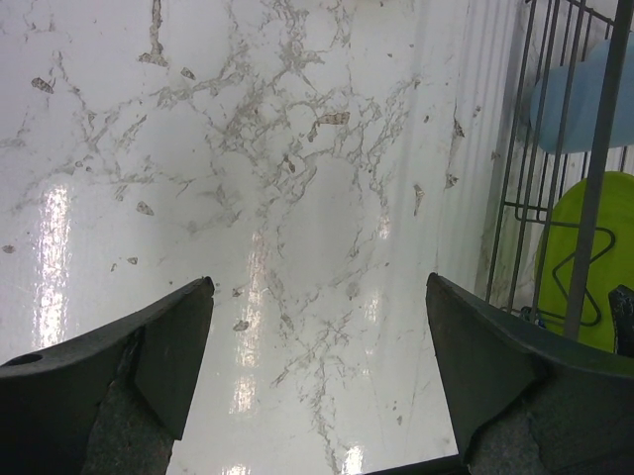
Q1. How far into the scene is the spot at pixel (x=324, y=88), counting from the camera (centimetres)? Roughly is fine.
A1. Roughly 28cm from the viewpoint.

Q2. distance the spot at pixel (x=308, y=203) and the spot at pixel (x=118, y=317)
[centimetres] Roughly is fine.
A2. Roughly 15cm in a straight line.

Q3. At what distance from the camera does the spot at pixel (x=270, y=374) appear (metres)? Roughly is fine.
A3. Close to 0.29m.

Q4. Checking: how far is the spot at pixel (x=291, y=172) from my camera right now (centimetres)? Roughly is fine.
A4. Close to 28cm.

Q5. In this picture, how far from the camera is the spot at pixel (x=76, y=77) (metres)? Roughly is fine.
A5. The depth is 0.22m.

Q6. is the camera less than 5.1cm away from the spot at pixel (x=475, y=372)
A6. no

